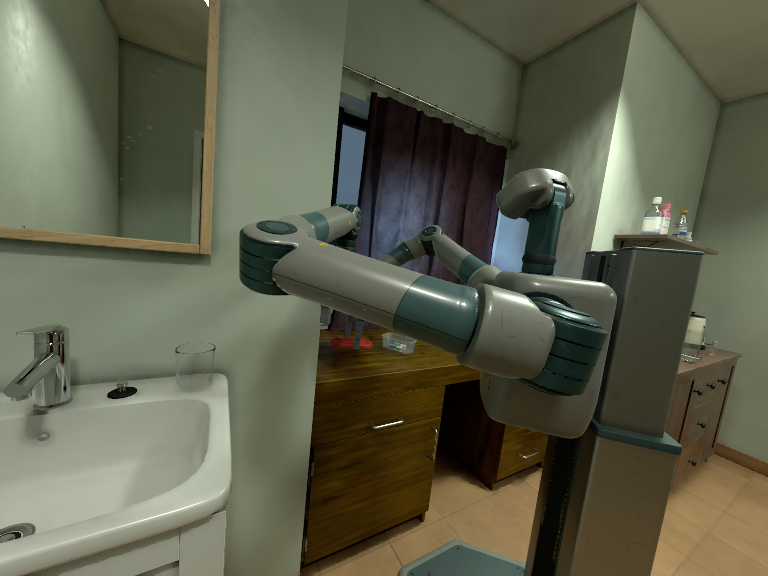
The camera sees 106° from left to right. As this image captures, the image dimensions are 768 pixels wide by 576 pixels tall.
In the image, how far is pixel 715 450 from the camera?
2.141 m

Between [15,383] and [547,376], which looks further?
[15,383]

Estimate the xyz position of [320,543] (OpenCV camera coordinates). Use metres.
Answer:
(-0.230, 0.927, 1.048)

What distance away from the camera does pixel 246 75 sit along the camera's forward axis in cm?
70.6

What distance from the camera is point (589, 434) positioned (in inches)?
21.17

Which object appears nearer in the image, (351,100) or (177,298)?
(177,298)

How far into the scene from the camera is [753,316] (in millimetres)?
2018

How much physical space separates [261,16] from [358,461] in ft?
4.508

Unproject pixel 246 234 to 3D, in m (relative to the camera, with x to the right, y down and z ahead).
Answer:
(-0.194, -0.075, 0.407)

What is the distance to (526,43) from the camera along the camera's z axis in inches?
71.14

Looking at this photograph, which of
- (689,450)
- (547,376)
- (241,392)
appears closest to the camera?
(547,376)

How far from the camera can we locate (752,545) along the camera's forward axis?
4.578 feet

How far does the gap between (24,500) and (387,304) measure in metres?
0.731

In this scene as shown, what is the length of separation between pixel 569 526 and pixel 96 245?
43.84 inches

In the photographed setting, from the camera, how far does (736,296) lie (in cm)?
208.8

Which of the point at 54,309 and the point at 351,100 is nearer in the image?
the point at 54,309

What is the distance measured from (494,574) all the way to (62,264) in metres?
1.402

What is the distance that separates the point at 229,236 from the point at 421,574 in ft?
3.682

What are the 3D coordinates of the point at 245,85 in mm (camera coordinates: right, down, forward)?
(-339, -496, 708)

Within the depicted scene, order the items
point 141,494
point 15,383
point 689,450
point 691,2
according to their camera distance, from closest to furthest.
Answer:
point 15,383 < point 141,494 < point 691,2 < point 689,450

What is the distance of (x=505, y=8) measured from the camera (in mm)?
1580

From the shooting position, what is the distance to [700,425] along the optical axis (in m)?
1.722

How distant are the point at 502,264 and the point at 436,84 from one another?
4.037 feet
